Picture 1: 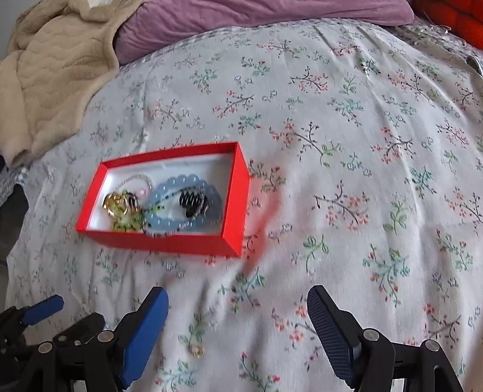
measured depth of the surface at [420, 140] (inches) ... 8
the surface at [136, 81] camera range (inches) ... 15
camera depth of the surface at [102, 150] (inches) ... 14
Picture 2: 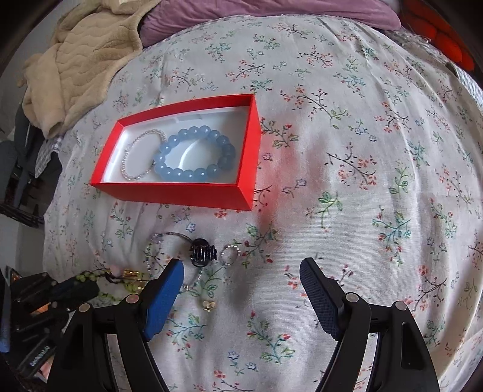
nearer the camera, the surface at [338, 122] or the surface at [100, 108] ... surface at [338, 122]
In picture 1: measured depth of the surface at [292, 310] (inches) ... 6
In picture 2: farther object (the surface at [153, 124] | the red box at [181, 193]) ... surface at [153, 124]
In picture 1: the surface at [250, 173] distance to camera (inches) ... 10
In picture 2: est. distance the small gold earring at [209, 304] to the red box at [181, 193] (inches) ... 4
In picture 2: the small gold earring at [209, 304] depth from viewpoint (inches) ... 6
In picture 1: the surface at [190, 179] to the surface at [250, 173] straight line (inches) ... 3
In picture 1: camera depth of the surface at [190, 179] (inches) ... 9
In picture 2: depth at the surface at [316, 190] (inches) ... 6
